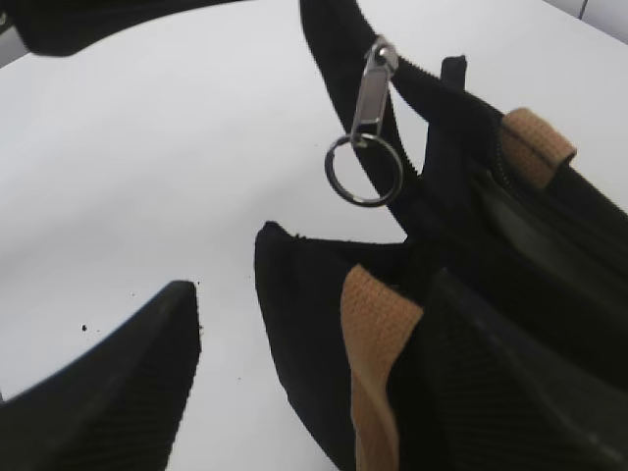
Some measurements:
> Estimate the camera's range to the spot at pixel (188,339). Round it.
about 4 in
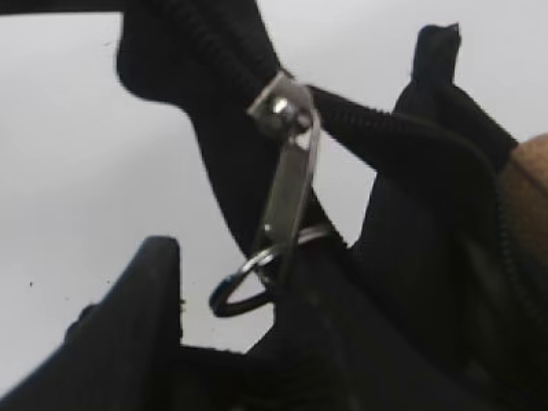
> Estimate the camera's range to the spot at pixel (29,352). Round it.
about 13 in
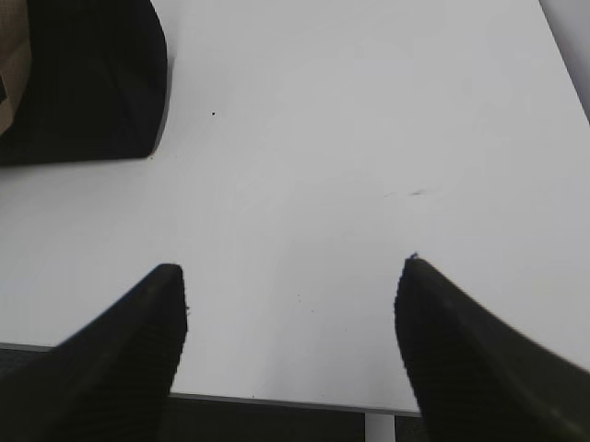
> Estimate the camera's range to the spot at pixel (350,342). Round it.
about 13 in
